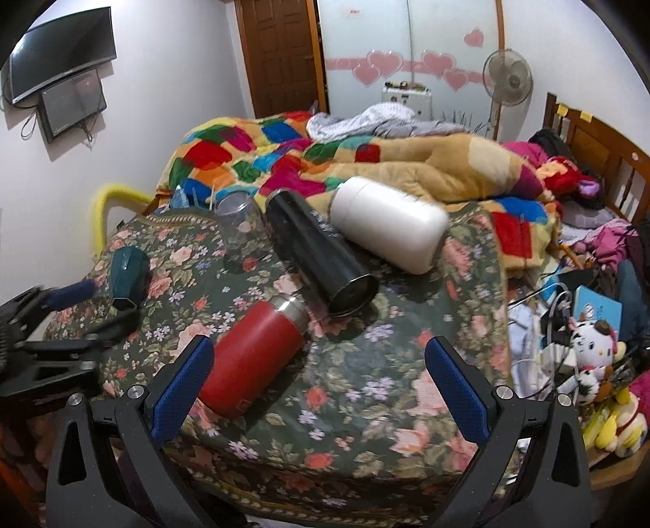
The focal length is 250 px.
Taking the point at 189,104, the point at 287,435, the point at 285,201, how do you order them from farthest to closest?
the point at 189,104, the point at 285,201, the point at 287,435

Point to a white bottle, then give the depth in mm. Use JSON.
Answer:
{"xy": [390, 223], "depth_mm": 259}

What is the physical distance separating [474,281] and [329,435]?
0.289 m

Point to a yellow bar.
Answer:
(101, 212)

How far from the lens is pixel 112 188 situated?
100.5cm

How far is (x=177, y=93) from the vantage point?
1372 millimetres

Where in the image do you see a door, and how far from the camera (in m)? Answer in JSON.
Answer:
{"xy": [280, 57], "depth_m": 1.927}

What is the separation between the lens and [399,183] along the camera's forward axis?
0.573m

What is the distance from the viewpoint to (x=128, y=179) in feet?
3.772

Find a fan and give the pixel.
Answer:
(508, 79)

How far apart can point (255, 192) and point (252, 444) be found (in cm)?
59.6

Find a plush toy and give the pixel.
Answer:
[593,345]

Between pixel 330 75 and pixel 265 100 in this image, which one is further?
pixel 265 100

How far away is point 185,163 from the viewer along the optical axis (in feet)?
2.339

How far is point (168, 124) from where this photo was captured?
137.9 cm

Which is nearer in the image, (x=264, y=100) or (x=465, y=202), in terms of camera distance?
(x=465, y=202)

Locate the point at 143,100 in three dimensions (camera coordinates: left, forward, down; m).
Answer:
(1.148, 1.079, -1.120)

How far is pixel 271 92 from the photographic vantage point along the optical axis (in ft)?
7.424

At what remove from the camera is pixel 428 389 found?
0.203 meters

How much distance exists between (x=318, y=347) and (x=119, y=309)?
1.007 ft

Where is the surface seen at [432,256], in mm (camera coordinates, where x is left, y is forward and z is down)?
(-125, 251, -13)

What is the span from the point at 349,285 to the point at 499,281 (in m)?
0.277

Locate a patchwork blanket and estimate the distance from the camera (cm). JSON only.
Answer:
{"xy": [308, 159], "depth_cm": 75.3}
